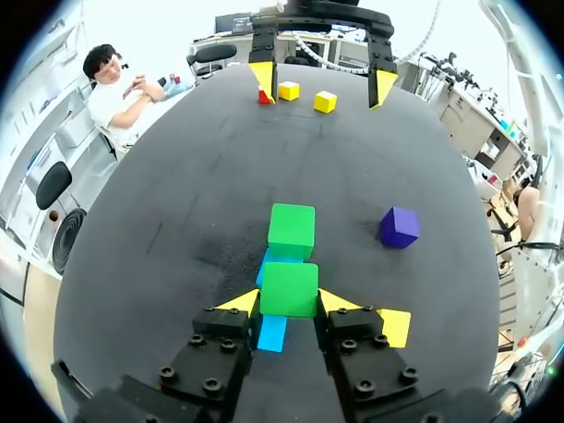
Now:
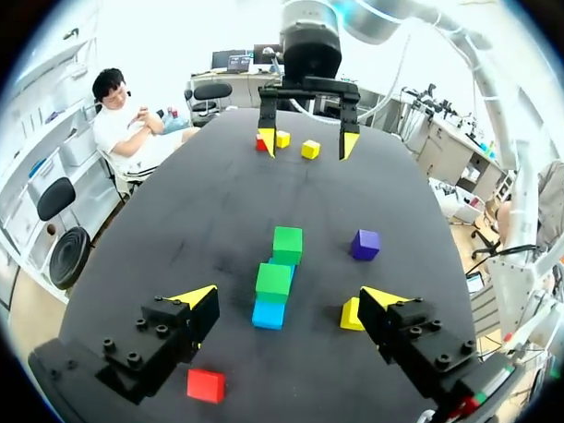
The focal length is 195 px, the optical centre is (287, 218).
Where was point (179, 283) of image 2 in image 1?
[158, 277]
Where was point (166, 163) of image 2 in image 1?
[153, 128]
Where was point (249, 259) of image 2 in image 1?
[242, 244]
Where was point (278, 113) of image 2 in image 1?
[286, 66]
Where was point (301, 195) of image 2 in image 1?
[313, 155]
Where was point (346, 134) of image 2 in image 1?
[379, 72]
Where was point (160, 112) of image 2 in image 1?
[161, 80]
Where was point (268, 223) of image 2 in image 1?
[268, 193]
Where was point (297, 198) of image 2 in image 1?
[309, 159]
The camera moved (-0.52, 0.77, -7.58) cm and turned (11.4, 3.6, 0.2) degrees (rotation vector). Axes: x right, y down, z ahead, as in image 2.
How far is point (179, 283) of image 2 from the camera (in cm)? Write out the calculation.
In image 1: (158, 277)
Lens distortion: too large to triangulate
Estimated depth ~ 21.7 cm
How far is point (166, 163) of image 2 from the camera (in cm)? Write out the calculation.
In image 1: (153, 128)
Lens distortion: too large to triangulate
Estimated depth ~ 39.1 cm
